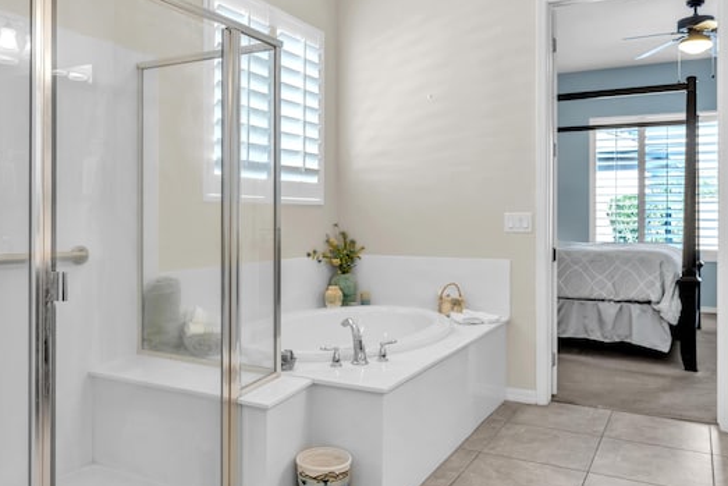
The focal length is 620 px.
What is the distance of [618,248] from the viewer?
4.95 meters

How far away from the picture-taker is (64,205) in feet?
4.93

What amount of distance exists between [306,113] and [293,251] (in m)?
0.85

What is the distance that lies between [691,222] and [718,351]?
4.69ft

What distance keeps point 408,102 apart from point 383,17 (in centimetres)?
59

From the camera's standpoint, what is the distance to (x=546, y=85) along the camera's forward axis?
350cm

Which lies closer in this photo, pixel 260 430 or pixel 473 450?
pixel 260 430

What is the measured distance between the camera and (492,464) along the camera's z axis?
2.64 m

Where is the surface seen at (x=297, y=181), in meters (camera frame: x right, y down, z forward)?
(-0.40, -0.37, 3.76)

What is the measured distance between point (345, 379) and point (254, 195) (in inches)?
29.3

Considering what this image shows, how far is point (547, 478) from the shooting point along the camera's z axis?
2.50 metres

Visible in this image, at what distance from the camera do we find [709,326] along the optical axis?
238 inches

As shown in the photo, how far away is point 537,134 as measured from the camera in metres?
3.51

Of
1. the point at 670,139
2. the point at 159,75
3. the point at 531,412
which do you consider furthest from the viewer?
the point at 670,139

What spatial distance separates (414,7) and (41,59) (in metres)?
2.89

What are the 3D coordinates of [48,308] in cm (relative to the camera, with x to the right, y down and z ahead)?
(-74, 15, 145)

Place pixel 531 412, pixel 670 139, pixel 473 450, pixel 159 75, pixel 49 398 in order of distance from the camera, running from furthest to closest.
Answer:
pixel 670 139
pixel 531 412
pixel 473 450
pixel 159 75
pixel 49 398

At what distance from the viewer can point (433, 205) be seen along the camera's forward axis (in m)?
3.87

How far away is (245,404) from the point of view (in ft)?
6.72

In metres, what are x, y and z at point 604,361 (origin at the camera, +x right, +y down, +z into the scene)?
(1.73, 0.85, 4.50)

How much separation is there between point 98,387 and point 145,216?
1.62ft

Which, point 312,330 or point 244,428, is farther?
point 312,330

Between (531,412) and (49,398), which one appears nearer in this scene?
(49,398)
